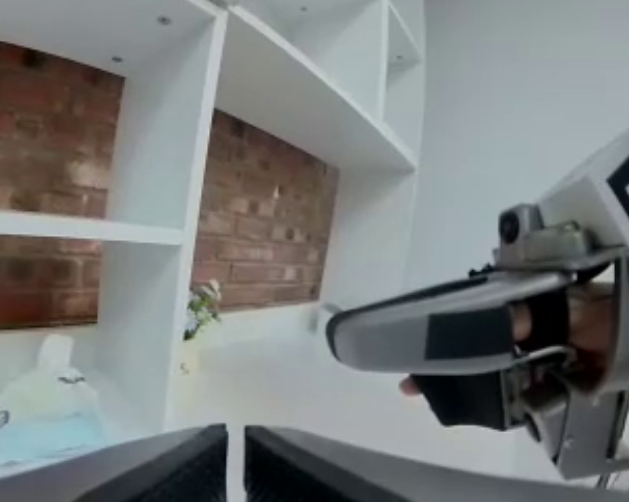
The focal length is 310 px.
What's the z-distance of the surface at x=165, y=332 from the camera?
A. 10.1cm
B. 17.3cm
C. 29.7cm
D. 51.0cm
C
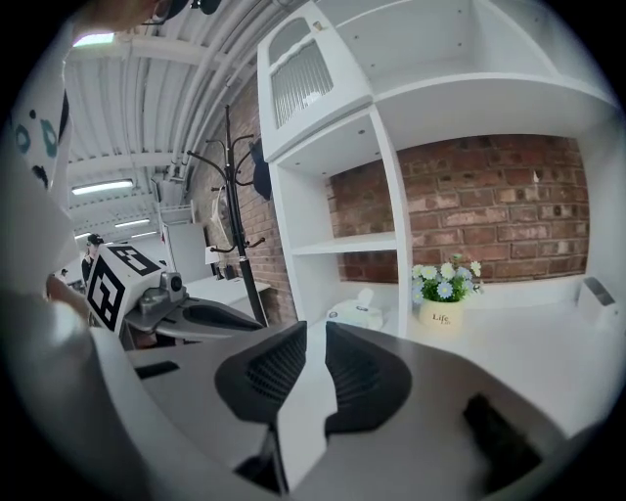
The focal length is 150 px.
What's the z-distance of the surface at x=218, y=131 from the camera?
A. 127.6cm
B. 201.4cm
A
